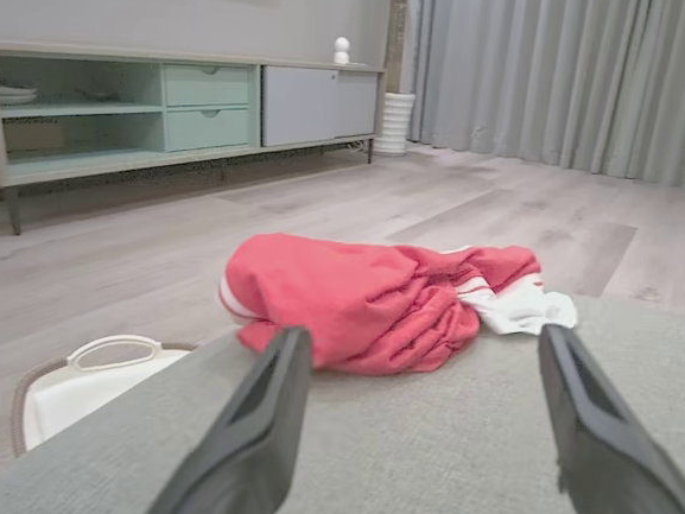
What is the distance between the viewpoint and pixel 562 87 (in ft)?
11.98

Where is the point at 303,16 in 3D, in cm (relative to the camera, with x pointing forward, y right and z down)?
(303.0, -18.5, -120.1)

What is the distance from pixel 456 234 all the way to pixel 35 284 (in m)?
1.27

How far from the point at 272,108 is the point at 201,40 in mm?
426

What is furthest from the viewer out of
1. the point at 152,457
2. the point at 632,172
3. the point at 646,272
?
the point at 632,172

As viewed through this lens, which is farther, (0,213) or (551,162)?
(551,162)

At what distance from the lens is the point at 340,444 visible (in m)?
0.30

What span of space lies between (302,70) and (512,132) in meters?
1.86

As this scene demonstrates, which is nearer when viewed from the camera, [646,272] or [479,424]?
[479,424]

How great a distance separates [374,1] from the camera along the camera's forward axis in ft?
11.50

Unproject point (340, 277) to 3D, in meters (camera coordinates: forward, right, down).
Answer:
(0.376, -0.001, 0.013)

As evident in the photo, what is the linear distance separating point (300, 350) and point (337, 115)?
2.85 meters

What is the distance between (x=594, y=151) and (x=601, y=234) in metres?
1.69

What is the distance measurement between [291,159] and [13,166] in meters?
1.57

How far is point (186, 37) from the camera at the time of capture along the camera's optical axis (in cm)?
249.1

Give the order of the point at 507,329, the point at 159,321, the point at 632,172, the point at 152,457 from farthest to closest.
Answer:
the point at 632,172, the point at 159,321, the point at 507,329, the point at 152,457

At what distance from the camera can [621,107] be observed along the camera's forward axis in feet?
11.43

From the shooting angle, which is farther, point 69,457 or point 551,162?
point 551,162

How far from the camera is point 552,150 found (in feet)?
12.32

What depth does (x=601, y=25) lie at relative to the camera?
344.7cm

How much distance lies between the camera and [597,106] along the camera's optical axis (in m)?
3.55

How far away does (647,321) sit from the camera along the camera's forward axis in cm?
45.4

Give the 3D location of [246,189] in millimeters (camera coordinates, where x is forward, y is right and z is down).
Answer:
(2483, -385, -274)
